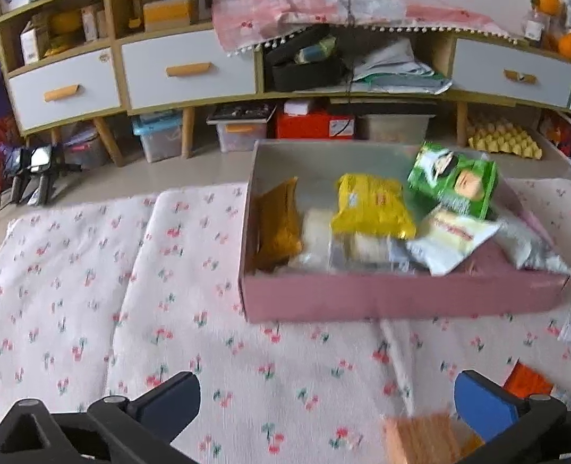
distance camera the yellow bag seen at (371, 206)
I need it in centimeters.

30.4 centimetres

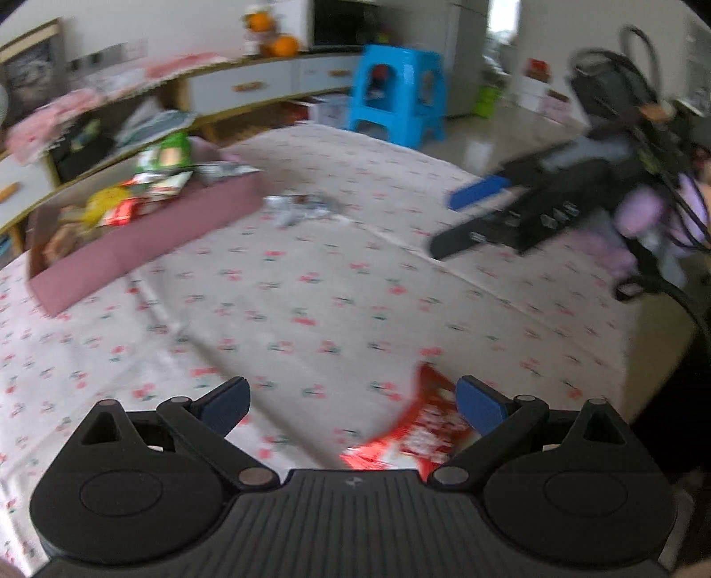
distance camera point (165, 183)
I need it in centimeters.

27.6 centimetres

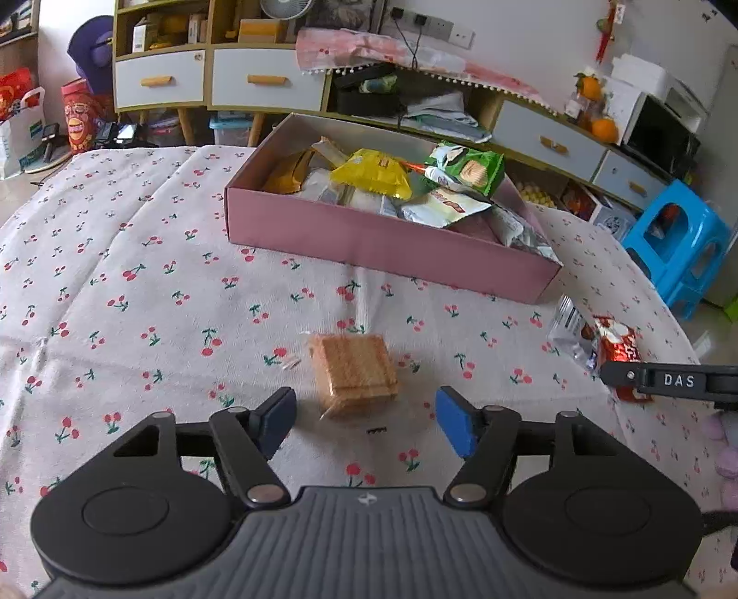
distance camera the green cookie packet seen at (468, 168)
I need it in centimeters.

28.5 centimetres

